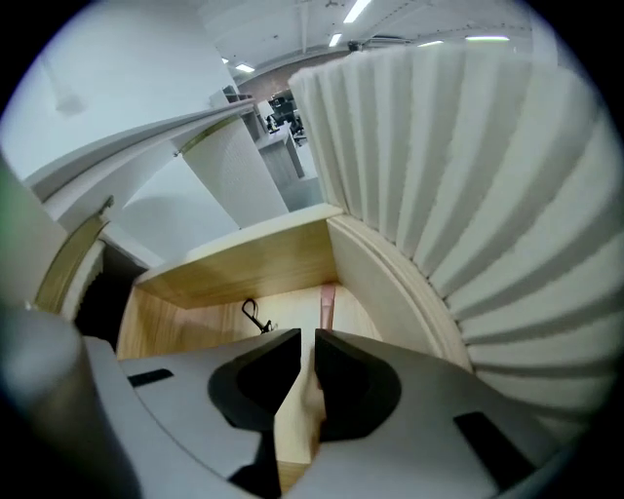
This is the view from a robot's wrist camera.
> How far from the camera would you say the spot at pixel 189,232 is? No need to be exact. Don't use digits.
Sixty-four centimetres.
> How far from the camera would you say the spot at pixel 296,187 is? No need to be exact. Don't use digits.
One hundred thirty-six centimetres.
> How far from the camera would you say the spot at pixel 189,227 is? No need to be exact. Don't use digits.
Sixty-four centimetres.
